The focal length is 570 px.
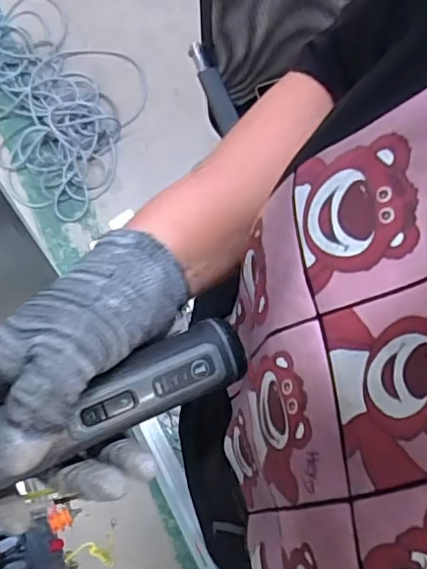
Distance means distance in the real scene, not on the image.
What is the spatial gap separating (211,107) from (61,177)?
2.070 ft

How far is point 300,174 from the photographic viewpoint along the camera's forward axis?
242mm

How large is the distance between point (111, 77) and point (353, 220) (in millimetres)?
1519

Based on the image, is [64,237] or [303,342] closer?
[303,342]

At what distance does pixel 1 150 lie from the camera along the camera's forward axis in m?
1.523

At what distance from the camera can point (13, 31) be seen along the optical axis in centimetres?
161.5

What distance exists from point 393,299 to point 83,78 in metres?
1.558

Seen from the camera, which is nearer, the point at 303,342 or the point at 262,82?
the point at 303,342

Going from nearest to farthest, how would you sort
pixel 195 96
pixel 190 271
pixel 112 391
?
pixel 112 391 → pixel 190 271 → pixel 195 96

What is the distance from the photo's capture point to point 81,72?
1595 mm

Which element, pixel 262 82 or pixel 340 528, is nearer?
pixel 340 528

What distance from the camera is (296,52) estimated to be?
1100 millimetres

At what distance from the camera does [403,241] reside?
0.209m

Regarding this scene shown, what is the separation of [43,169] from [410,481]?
145.1 cm

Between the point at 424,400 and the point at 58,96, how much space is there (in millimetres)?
1552

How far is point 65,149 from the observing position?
1.495 metres

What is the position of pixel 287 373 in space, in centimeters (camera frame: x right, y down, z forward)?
(3.0, 3.6, 23.1)

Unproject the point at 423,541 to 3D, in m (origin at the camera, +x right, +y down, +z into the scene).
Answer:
(0.064, 0.079, 0.175)

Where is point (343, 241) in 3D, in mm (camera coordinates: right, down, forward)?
(50, -16, 220)

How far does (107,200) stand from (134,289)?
1.299 metres

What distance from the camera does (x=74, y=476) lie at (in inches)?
10.02

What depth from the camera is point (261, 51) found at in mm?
962

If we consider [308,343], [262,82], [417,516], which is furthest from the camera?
[262,82]
